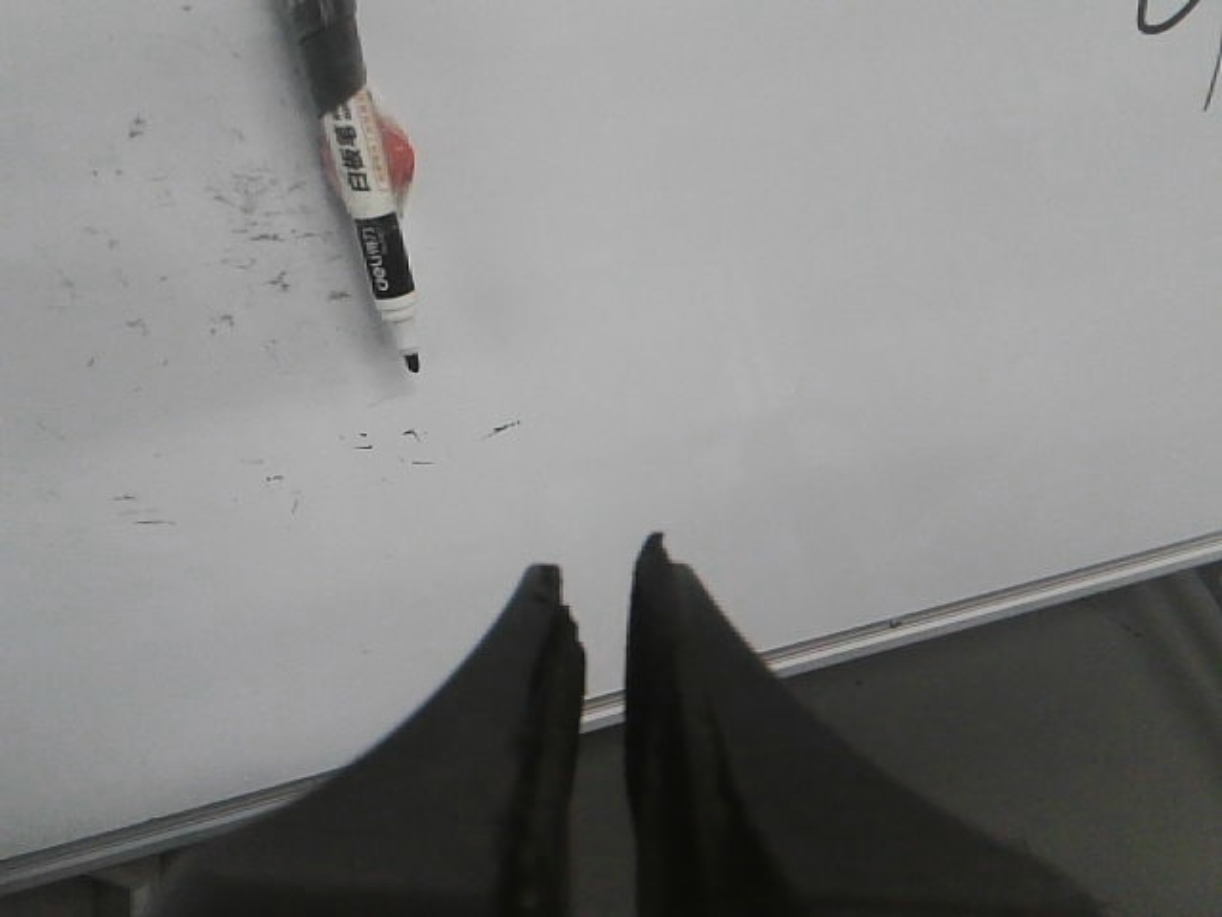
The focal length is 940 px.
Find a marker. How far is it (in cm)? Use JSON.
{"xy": [316, 42], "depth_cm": 28.2}
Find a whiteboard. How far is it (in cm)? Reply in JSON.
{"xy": [829, 295], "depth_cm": 38.5}
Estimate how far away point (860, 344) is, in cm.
39.8
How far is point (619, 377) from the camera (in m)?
0.380
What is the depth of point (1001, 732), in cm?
99.9
